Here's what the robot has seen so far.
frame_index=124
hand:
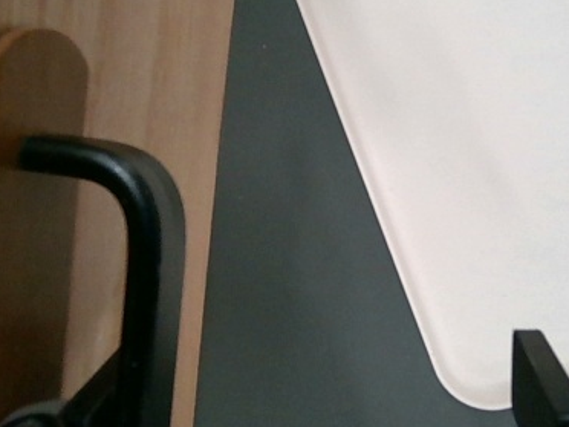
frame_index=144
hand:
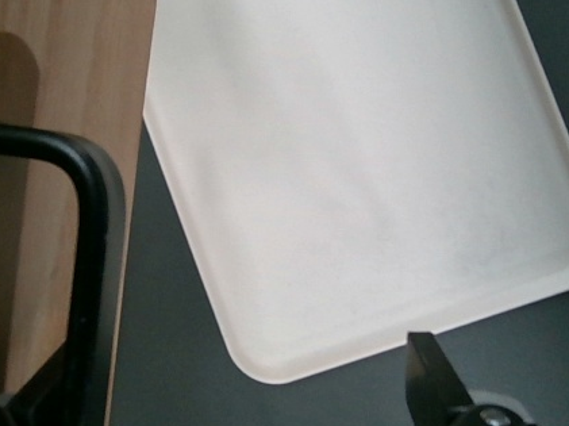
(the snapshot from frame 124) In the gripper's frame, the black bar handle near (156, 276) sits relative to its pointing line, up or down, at 33 millimeters up.
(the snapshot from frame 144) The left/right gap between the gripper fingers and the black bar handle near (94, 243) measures 31 millimeters left.
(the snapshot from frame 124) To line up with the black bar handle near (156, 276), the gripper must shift left.
